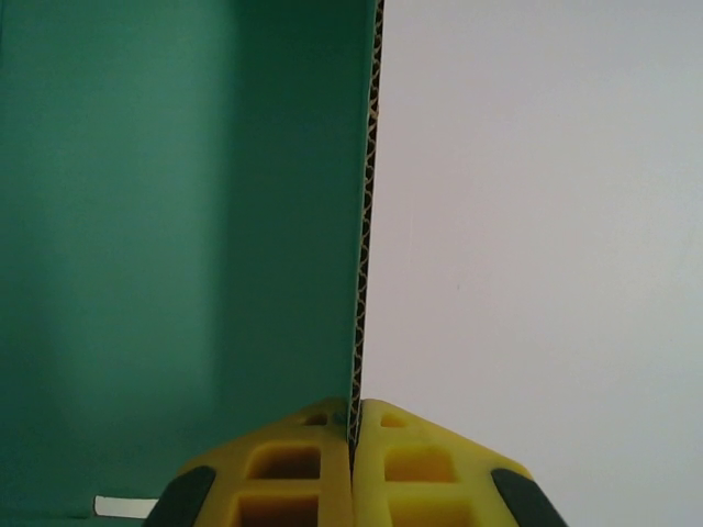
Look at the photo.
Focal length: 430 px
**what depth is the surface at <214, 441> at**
122 mm

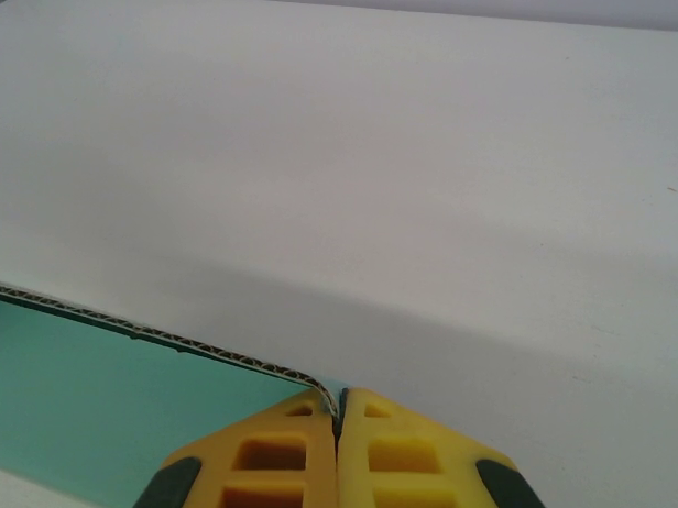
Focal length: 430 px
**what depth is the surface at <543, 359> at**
220 mm

